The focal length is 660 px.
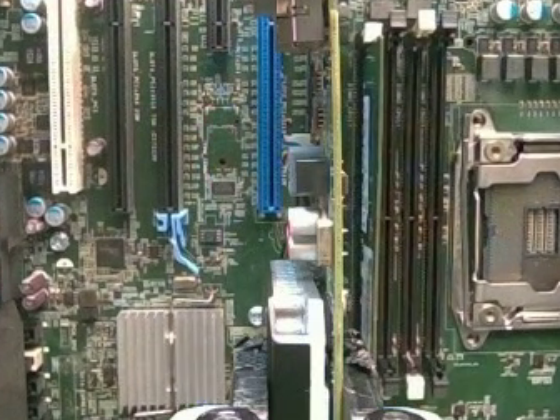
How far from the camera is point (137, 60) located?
26.4 cm

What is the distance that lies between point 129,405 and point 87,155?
0.350 feet

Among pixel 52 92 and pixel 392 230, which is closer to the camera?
pixel 52 92

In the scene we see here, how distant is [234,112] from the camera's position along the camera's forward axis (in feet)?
0.89

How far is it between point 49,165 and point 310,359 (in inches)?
7.03

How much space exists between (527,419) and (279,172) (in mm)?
156

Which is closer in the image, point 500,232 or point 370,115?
point 370,115

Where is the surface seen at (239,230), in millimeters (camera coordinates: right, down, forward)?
(-17, 8, 277)

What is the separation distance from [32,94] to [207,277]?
105mm

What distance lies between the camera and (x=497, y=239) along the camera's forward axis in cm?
28.0

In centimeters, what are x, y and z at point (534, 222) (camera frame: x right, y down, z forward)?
(10.8, 0.5, 28.1)

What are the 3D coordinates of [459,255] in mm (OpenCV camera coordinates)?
(76, 19, 281)

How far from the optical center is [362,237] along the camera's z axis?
27.2 cm

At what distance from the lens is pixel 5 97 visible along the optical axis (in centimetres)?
25.7

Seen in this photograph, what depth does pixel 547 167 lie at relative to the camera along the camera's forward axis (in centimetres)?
27.4

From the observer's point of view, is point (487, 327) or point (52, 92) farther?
point (487, 327)

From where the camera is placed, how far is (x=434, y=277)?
0.28 m

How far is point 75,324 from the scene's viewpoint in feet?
0.92

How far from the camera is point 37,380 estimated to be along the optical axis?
0.28 m

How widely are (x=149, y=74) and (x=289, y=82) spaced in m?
0.06
